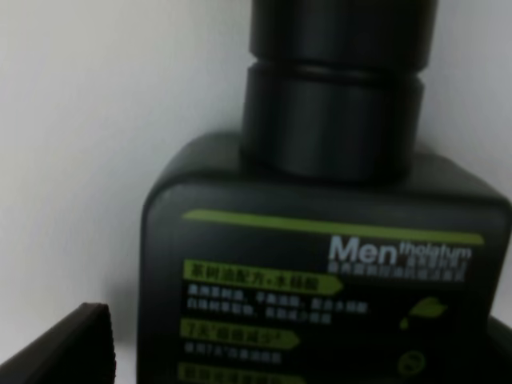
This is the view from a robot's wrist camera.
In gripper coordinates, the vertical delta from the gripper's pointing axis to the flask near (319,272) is 3.4 centimeters up.
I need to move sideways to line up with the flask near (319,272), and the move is 0.6 centimeters right.
